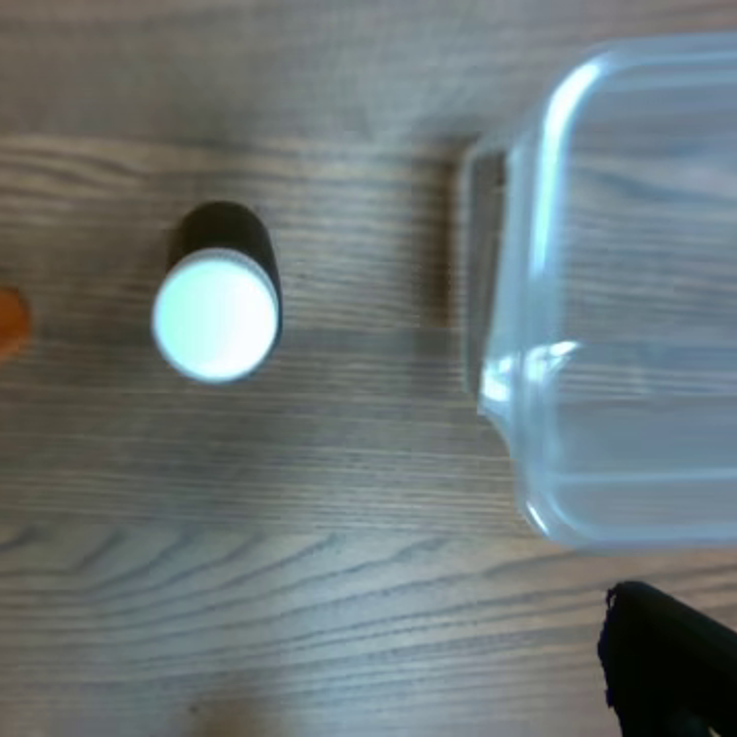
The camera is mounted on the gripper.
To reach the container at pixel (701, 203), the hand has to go right.
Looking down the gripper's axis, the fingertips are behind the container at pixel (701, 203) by 19 centimeters.
